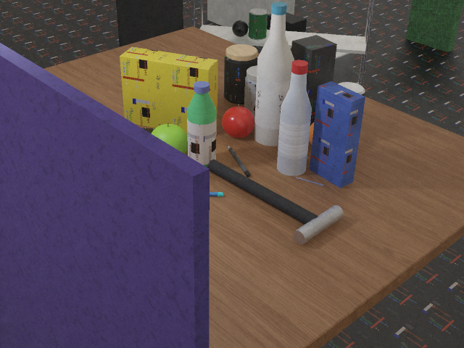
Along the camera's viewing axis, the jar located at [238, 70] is 1.51 m out.
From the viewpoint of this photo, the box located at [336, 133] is 1.22 m away.
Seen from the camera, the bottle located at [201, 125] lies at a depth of 1.25 m.
